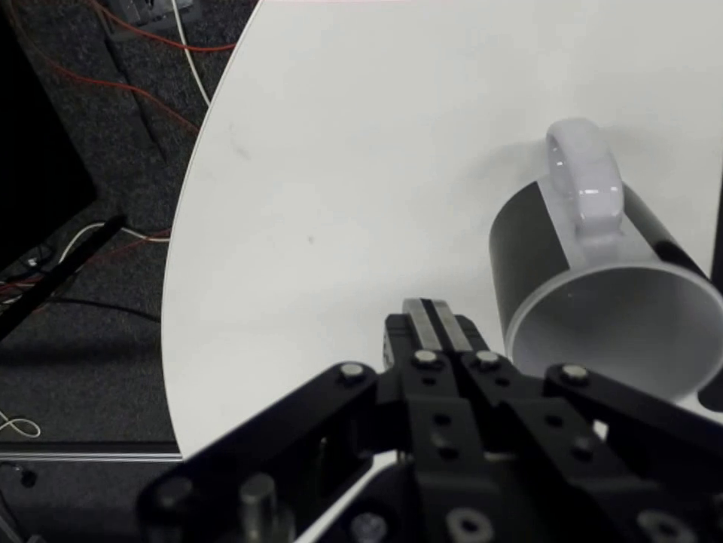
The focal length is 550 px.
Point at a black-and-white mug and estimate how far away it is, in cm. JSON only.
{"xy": [639, 326], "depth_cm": 24.2}
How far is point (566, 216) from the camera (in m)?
0.233
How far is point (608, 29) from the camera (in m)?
0.258
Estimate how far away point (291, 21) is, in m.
0.283
